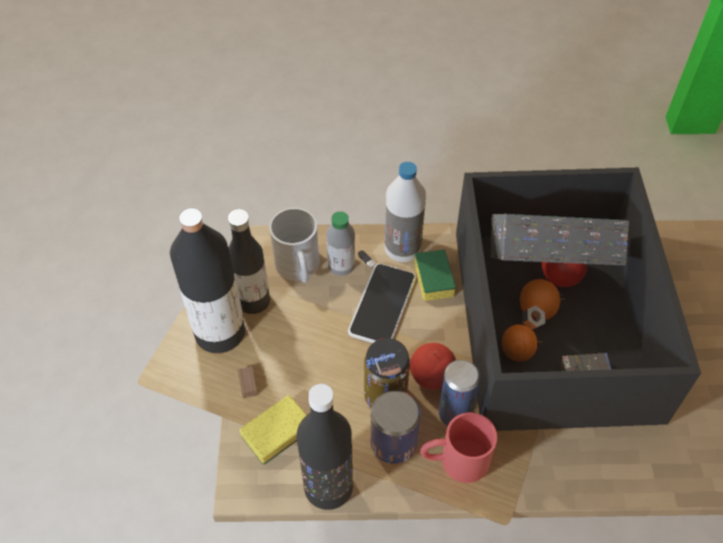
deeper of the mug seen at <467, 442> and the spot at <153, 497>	the spot at <153, 497>
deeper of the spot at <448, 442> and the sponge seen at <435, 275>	the sponge seen at <435, 275>
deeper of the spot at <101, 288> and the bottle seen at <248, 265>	the spot at <101, 288>
